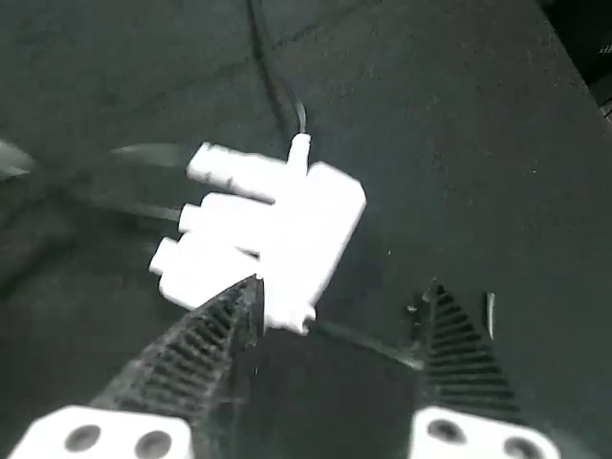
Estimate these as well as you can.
| distance from camera to the point at column 551, row 166 | 26 centimeters |
| the point at column 338, row 238 z-depth | 19 centimeters |
| the point at column 584, row 385 depth from viewpoint | 25 centimeters |
| the point at column 148, row 37 depth value | 22 centimeters |
| dist the point at column 584, row 385 to the point at column 565, row 146 | 14 centimeters |
| camera-to-point at column 565, row 146 distance | 27 centimeters |
| the point at column 482, row 270 depth value | 24 centimeters |
